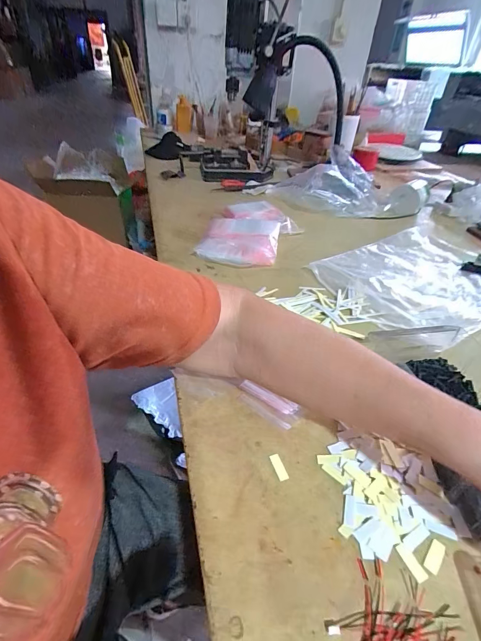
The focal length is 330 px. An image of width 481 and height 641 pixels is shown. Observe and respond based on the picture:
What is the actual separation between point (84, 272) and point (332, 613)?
12.33 inches

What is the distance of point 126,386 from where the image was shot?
4.105 ft

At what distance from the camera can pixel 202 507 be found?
1.023ft

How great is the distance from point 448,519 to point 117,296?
14.12 inches

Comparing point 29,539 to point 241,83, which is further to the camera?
point 241,83

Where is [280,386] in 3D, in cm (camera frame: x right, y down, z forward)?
(3.6, 6.0, 30.3)

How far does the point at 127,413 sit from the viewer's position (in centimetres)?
120.3

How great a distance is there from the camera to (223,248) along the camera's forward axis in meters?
0.672

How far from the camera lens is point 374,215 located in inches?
37.16

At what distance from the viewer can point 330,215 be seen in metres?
0.923

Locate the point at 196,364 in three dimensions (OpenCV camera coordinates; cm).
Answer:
(-4.2, 4.2, 32.0)

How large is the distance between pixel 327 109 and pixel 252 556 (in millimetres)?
1789

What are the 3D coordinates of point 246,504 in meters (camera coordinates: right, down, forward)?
(0.006, 0.175, 0.317)

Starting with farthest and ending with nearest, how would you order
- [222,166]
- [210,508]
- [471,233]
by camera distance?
[222,166]
[471,233]
[210,508]

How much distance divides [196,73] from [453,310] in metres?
1.622

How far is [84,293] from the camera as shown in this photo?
223 mm

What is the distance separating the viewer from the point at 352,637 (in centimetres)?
24.6

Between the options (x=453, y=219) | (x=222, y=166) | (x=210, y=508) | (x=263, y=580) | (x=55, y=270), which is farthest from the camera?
(x=222, y=166)

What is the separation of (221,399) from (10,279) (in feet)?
0.894

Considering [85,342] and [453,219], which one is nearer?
[85,342]

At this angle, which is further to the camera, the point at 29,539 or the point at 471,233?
the point at 471,233

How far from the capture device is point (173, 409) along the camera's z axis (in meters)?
1.215

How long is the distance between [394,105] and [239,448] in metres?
1.976
